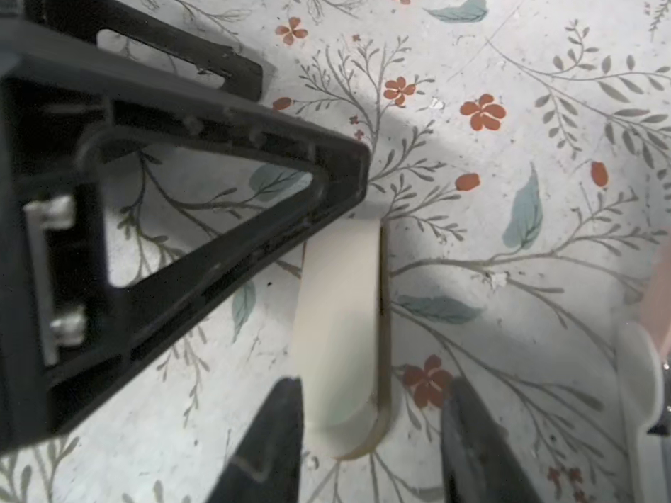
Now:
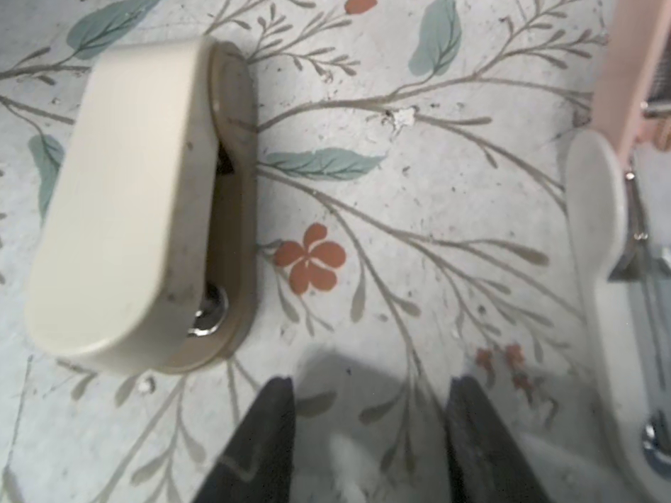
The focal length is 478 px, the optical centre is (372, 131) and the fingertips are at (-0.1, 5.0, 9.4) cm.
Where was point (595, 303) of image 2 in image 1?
[636, 447]
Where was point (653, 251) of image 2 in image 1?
out of view
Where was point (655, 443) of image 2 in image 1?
out of view
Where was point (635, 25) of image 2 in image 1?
out of view
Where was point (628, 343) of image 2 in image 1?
[659, 480]
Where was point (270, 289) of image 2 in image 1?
[401, 402]
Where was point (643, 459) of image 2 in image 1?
out of view
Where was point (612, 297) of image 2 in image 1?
[649, 445]
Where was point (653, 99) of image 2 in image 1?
out of view
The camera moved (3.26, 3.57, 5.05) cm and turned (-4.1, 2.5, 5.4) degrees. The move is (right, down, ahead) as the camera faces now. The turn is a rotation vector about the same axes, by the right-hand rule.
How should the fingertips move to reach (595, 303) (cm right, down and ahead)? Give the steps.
Same point in image 1: (636, 447)
Lens distortion: small, but non-square pixels can throw off triangulation
Depth ~ 9.6 cm
Right of the camera ~ 4.5 cm
Down from the camera ~ 3.2 cm
From the fingertips = (right, down, depth) - fingertips = (4.5, 3.2, 9.6) - (-0.1, 5.0, 9.4) = (4.6, -1.8, 0.2) cm
Between the fingers? maybe
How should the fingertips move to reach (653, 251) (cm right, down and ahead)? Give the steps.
Same point in image 1: out of view, so can't triangulate
Depth ~ 8.8 cm
Right of the camera = (x - centre x) * depth / focal length = (653 - 372) * 8.8 / 478 = 5.2 cm
Down from the camera = (y - centre y) * depth / focal length = (251 - 131) * 8.8 / 478 = 2.2 cm
From the fingertips = (right, down, depth) - fingertips = (5.2, 2.2, 8.8) - (-0.1, 5.0, 9.4) = (5.3, -2.8, -0.6) cm
Between the fingers? no
